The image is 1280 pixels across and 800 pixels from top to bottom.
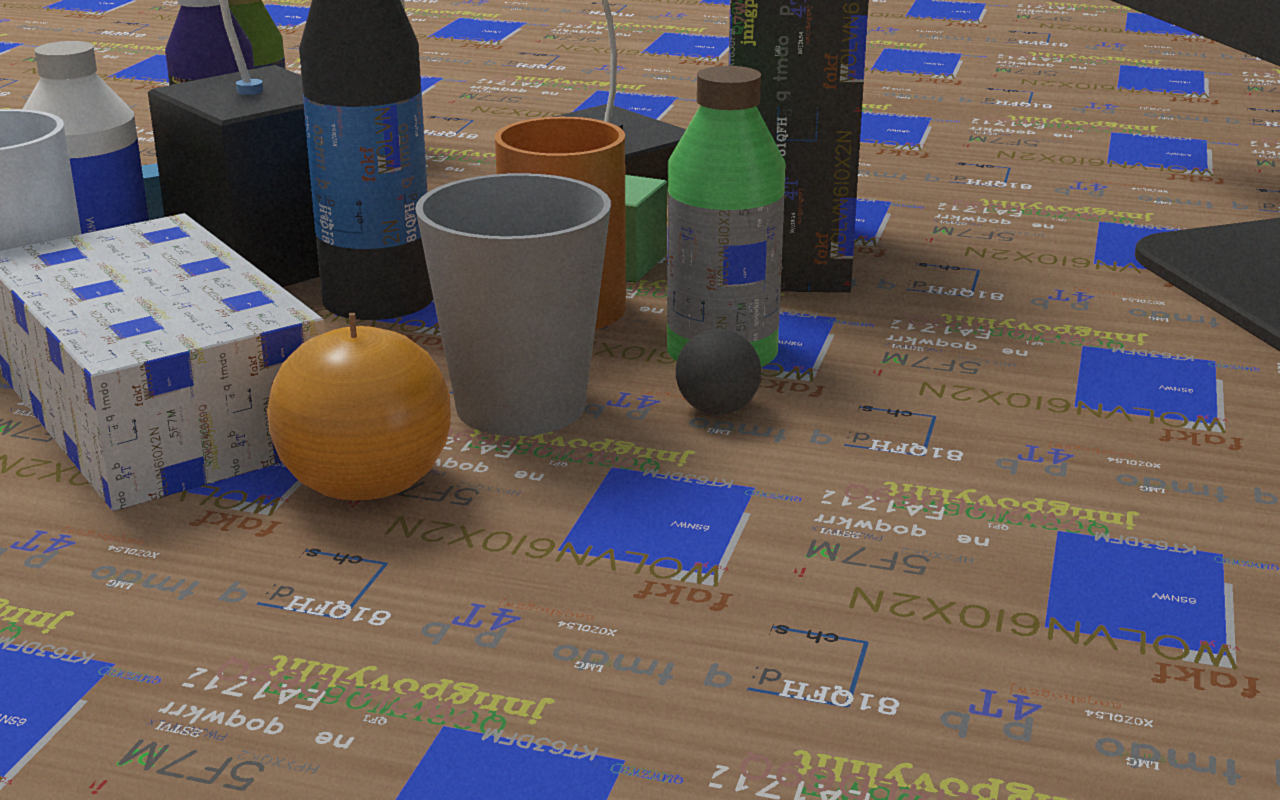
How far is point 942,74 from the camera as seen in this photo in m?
1.305

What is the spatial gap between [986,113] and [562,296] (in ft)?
1.945

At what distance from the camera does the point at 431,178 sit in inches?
42.37

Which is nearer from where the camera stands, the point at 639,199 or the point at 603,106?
the point at 639,199

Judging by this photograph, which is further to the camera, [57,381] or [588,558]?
[57,381]

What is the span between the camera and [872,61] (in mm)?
1341

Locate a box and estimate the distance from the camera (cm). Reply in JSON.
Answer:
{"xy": [148, 354], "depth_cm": 67.8}

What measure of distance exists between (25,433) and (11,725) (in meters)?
0.225

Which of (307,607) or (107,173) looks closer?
(307,607)

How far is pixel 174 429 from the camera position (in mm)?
690

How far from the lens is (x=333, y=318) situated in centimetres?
87.0

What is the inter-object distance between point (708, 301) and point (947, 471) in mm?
149

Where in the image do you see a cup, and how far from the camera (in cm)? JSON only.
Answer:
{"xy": [516, 295], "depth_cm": 70.9}

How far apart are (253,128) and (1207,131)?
0.679 m

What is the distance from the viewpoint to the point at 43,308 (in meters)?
0.721

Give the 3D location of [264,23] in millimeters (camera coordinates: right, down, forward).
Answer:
(-238, -238, 1044)

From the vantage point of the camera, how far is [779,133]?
86.3cm

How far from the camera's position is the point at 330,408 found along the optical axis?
0.656m

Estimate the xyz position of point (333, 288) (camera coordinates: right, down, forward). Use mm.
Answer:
(-161, -59, 868)
